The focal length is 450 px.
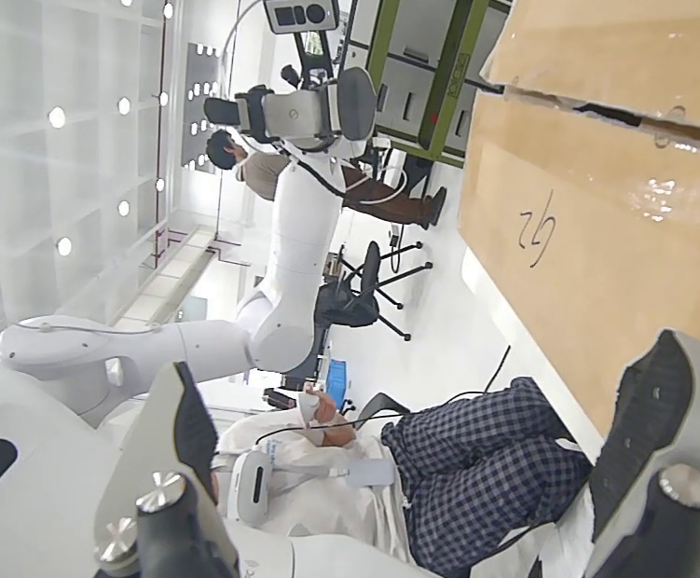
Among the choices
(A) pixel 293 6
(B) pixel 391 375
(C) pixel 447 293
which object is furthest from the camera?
(B) pixel 391 375

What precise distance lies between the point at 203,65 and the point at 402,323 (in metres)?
4.854

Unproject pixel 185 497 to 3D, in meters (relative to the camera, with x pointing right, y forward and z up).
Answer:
(-0.029, 0.078, -0.036)

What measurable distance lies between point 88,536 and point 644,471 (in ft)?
1.408

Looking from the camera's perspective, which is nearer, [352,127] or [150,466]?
[150,466]

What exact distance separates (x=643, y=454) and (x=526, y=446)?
0.816m

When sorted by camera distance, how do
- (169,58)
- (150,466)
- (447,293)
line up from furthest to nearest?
(169,58) → (447,293) → (150,466)

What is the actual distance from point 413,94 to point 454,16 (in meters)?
0.346

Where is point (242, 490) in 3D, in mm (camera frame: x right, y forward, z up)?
(-230, 925, -420)

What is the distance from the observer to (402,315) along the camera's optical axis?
12.164 feet

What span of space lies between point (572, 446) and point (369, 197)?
2.526 m

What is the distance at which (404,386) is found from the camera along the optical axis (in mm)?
3252

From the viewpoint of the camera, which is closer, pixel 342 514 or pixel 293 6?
pixel 293 6

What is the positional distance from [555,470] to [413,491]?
358 mm

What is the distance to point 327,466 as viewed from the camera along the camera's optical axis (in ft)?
3.225

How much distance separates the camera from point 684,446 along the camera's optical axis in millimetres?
66

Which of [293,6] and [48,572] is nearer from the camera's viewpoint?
[48,572]

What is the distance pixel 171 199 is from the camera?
266.04 inches

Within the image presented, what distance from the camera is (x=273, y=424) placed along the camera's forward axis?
43.55 inches

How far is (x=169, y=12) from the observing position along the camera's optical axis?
6.345 m

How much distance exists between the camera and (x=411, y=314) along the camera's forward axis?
3.482 metres

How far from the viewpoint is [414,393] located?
2977 mm

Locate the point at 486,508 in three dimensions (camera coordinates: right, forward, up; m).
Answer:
(0.257, 0.808, -0.434)
